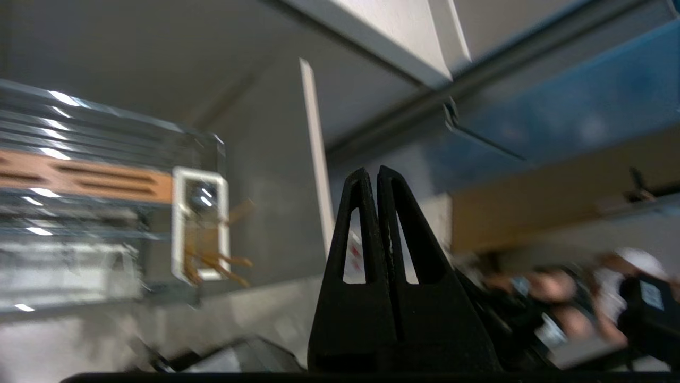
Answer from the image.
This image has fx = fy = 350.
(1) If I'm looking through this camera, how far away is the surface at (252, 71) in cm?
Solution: approx. 51.8 centimeters
